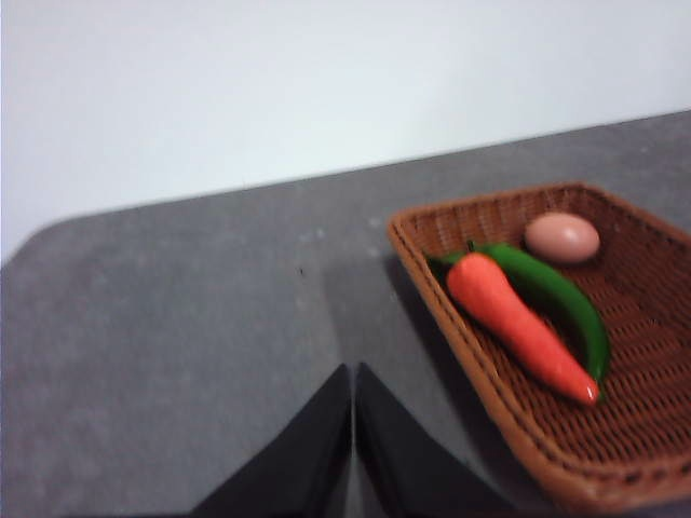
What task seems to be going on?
Sorting or picking toy food
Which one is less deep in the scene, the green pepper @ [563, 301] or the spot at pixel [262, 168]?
The green pepper @ [563, 301]
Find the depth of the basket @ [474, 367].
257 millimetres
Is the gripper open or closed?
The gripper looks closed, with its tips almost together.
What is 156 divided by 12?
156 divided by 12 is 13.
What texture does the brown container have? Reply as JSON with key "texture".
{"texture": "woven"}
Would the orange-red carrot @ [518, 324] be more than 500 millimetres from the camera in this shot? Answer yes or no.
No
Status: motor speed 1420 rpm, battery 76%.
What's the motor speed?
The motor speed is 1420 rpm.
